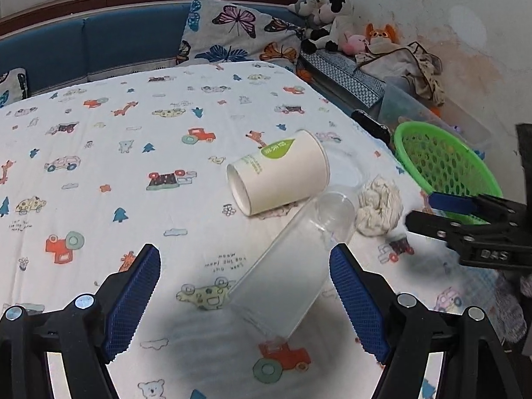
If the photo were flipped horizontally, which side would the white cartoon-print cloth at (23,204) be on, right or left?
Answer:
right
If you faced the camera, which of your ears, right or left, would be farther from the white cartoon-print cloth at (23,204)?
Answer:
left
